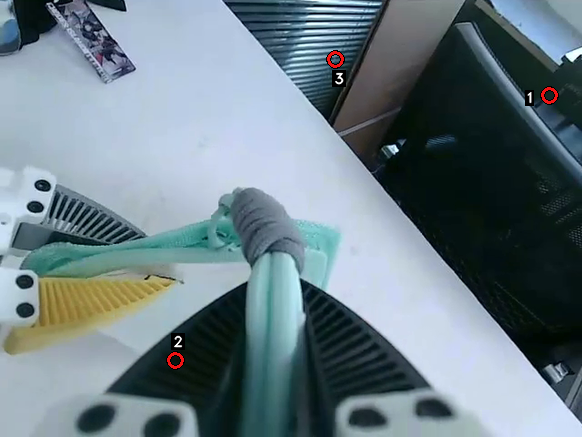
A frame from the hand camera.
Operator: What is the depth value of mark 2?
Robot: 3.7 inches.
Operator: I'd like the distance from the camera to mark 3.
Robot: 46.1 inches.
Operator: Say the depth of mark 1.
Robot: 47.9 inches.
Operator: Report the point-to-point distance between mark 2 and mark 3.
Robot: 46.8 inches.
